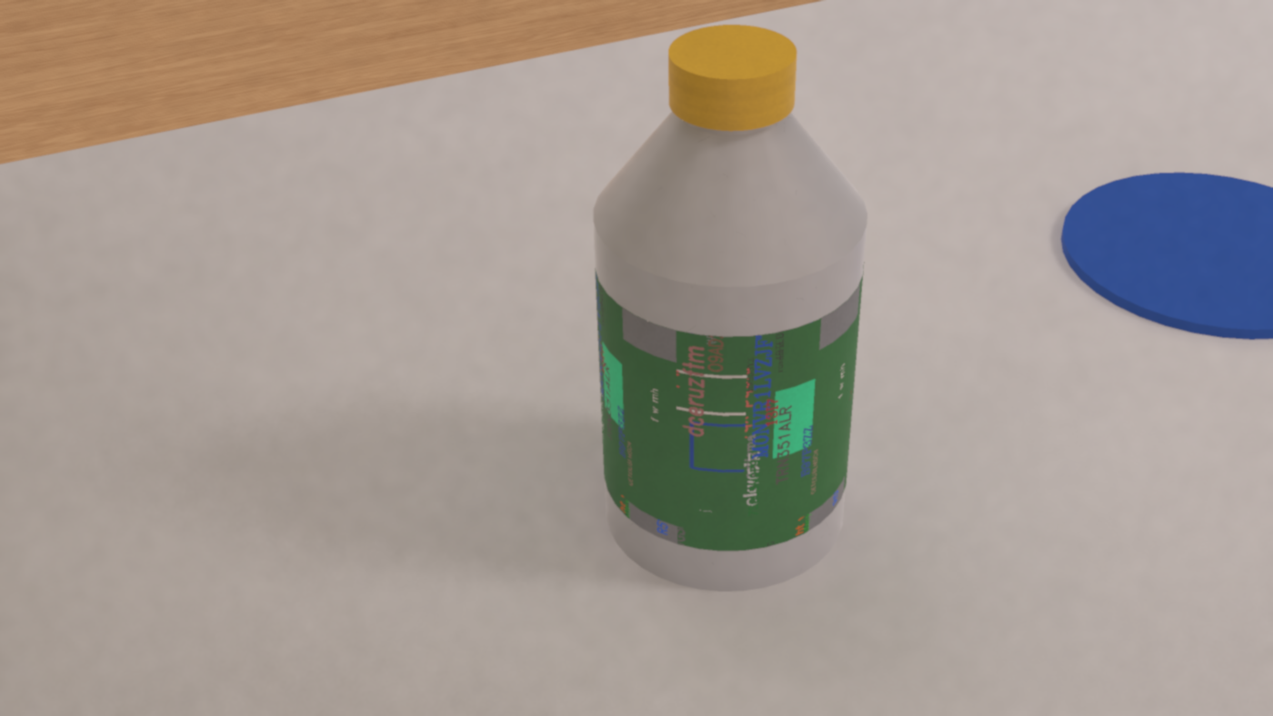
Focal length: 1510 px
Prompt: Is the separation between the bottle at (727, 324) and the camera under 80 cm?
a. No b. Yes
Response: b. Yes

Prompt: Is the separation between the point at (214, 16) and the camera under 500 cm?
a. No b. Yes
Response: b. Yes

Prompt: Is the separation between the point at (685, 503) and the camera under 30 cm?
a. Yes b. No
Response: b. No

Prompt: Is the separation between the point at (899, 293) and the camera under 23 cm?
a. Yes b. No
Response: b. No

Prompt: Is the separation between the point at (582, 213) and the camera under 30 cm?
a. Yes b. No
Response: b. No

